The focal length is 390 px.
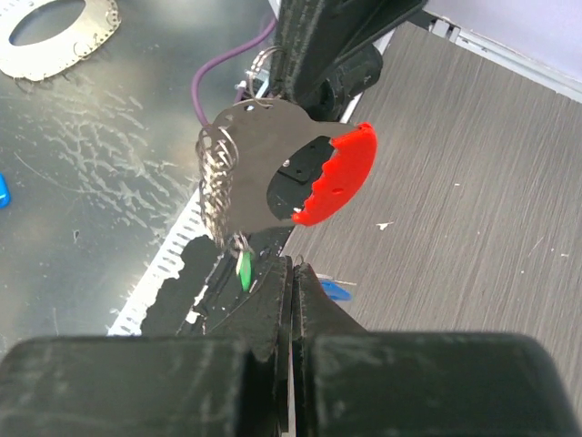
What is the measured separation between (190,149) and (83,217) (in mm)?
150

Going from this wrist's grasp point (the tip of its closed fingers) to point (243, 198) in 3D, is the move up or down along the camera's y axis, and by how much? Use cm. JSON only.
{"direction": "up", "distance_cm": 3.0}

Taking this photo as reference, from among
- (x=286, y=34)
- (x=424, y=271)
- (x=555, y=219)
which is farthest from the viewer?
(x=555, y=219)

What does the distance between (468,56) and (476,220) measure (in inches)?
10.20

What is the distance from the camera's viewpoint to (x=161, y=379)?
0.107ft

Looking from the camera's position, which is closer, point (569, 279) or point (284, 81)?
point (284, 81)

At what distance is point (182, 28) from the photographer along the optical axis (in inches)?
21.99

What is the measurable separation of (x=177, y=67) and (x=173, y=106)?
6.1cm

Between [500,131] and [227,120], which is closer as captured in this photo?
[227,120]

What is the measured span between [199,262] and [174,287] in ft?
0.129

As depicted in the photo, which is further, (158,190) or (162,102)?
(162,102)

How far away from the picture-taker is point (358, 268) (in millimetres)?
478

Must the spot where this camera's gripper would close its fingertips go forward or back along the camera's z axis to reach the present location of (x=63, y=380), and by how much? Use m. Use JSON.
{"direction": "back", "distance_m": 0.117}

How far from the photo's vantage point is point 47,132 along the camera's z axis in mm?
497

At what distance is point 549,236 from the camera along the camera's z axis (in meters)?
0.508

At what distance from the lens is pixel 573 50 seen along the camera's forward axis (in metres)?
0.605

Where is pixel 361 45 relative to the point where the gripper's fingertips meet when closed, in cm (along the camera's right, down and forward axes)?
(3.0, -9.5, 2.0)

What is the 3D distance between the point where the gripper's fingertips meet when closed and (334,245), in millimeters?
339

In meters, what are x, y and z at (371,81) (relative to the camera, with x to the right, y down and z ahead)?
(0.087, -0.148, 0.423)

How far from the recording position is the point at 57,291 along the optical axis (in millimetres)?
443

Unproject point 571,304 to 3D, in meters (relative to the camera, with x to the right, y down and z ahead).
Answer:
(0.355, 0.109, 0.483)

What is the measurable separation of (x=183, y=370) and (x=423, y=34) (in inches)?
26.09

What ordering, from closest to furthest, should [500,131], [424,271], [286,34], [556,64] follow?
[286,34]
[424,271]
[500,131]
[556,64]

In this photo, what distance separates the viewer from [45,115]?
50.3cm

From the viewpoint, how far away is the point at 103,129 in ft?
1.653

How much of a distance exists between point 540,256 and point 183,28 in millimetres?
575

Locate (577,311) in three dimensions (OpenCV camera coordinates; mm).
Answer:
(362, 118, 481)
